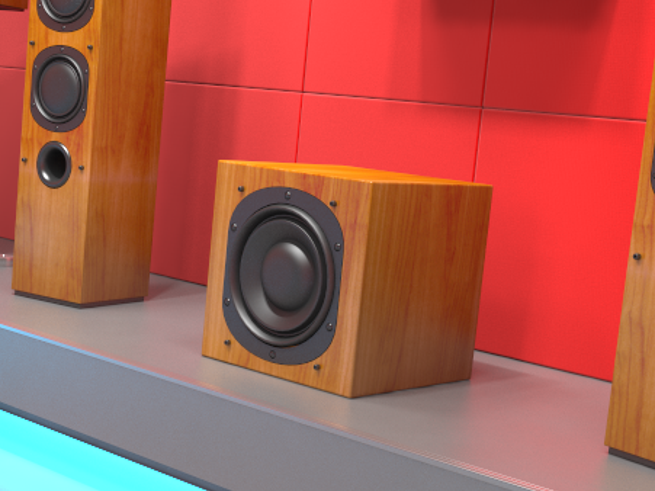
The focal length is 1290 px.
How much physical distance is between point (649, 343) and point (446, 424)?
340 mm

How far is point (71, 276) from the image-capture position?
2.72 metres

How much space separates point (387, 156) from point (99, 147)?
2.05ft

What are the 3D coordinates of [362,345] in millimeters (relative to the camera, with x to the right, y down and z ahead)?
(57, 164, 2122)

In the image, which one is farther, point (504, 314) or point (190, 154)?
point (190, 154)

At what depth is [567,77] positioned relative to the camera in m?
2.54

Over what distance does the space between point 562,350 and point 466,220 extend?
42 centimetres

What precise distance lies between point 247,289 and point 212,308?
0.09m

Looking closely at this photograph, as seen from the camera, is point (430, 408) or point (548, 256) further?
point (548, 256)

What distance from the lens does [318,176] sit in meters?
2.15

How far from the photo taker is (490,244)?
2.67m

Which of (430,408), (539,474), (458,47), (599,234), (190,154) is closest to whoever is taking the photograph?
(539,474)

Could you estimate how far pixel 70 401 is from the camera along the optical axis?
2.32 meters

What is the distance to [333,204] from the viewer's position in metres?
2.12

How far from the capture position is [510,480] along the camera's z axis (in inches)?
67.8

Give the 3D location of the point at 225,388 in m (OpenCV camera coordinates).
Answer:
(-0.17, 0.23, 2.10)

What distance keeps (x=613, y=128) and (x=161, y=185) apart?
129 cm

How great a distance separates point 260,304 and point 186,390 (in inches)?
9.0

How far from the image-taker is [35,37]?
274 cm

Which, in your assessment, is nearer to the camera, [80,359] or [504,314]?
[80,359]

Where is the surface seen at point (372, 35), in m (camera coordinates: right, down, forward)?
(0.10, -0.46, 2.86)

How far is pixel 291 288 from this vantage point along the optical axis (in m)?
2.19

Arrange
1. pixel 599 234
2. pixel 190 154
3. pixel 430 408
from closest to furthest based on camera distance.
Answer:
pixel 430 408
pixel 599 234
pixel 190 154
